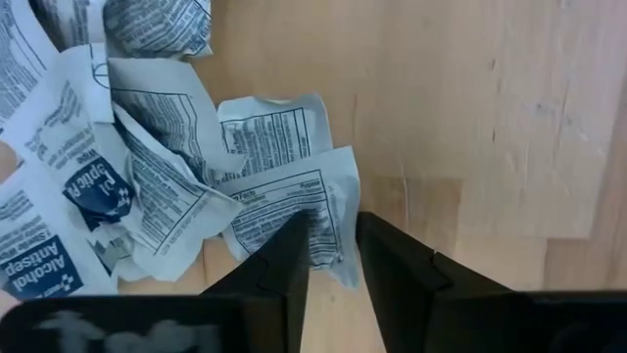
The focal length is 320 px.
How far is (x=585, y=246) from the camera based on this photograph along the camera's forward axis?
0.333 ft

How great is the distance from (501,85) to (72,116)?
0.417 ft

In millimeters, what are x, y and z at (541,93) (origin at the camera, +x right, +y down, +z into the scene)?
(66, -24, 91)

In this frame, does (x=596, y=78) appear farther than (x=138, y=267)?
No

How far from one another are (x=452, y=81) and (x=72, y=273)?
0.136 meters

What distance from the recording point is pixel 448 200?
10.0cm

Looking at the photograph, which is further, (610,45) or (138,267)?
(138,267)

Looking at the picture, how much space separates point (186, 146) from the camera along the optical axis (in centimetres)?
9.9

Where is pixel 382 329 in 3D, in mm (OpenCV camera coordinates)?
(19, 42, 88)

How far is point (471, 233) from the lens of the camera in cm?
10.2

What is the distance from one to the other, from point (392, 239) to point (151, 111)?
0.262 feet

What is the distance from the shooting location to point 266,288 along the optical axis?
60 millimetres

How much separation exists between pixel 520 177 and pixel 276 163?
0.075 m

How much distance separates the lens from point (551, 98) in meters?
0.091

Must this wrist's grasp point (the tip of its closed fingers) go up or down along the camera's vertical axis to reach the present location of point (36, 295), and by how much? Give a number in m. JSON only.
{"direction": "down", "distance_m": 0.022}

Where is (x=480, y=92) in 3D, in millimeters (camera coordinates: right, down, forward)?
(49, -24, 92)

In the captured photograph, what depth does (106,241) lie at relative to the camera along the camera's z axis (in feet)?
0.354

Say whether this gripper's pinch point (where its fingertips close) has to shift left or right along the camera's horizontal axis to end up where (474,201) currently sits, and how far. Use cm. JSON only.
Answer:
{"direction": "right", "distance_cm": 4.0}

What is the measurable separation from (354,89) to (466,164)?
0.135 feet

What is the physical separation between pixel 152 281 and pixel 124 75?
0.072 meters

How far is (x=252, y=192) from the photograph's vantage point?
0.102 meters

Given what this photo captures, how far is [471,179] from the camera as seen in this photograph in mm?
98

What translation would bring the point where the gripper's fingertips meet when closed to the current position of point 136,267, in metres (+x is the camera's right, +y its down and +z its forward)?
(-0.072, 0.013, 0.003)

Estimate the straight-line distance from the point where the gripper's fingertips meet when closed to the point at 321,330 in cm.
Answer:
3.8
